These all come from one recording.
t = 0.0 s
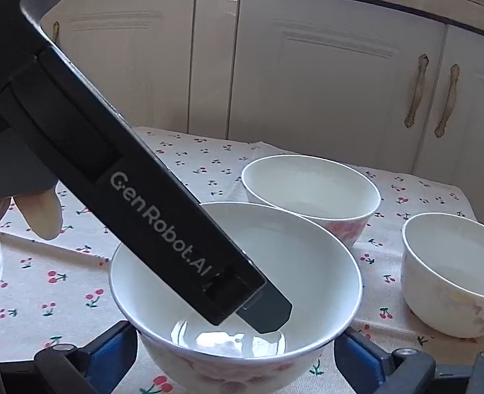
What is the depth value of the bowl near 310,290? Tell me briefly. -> Roughly 167 mm.
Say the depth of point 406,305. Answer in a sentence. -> It's roughly 258 mm from the lens.
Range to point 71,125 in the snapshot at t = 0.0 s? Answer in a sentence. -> It's 79 mm away.
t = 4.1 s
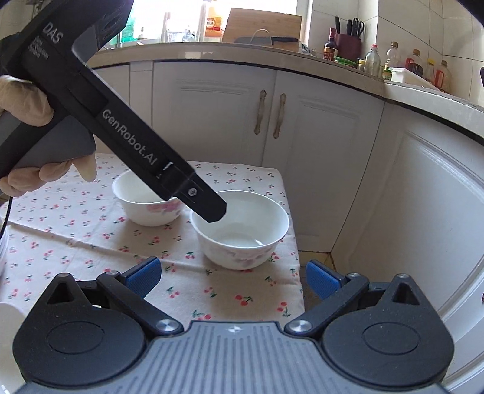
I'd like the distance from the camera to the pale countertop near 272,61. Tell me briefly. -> 511 mm or so.
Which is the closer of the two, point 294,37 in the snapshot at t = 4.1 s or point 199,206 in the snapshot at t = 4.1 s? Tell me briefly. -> Should be point 199,206 in the snapshot at t = 4.1 s.
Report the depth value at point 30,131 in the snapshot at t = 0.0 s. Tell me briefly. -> 77 mm or so.
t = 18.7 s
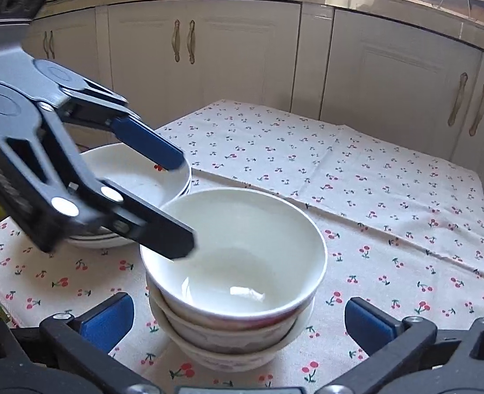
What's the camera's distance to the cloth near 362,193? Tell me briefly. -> Estimated at 421 mm.
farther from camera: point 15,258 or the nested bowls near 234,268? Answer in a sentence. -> That's point 15,258.
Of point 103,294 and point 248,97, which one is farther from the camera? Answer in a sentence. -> Point 248,97 is more distant.
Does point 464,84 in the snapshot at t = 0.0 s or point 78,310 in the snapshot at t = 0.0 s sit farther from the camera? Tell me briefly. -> Point 464,84 in the snapshot at t = 0.0 s, I'd say.
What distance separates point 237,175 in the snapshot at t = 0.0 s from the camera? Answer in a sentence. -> Point 237,175 in the snapshot at t = 0.0 s sits about 430 mm away.
